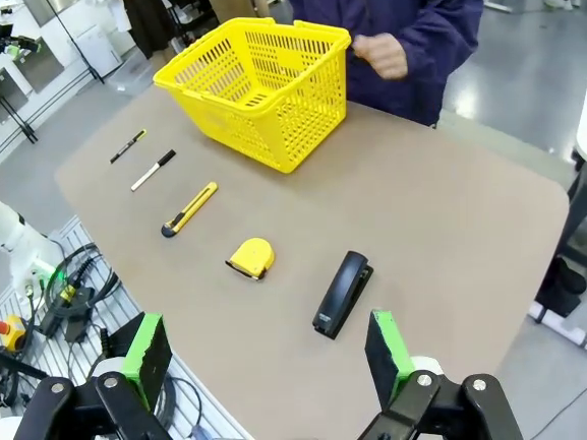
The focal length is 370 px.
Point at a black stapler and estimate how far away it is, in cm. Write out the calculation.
Pixel: (353, 274)
Edges: (321, 333), (363, 256)
Size in the image = √((363 − 321)² + (333 − 256)²) = 88 px
Physical size ≈ 11.8 cm
Distance = focal length × physical size ÷ size in the image = 370 × 11.8 ÷ 88 = 49.6 cm
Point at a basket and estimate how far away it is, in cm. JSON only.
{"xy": [259, 83], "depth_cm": 88.2}
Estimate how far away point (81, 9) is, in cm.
367.2
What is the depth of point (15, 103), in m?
3.689
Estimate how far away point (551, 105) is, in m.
1.679
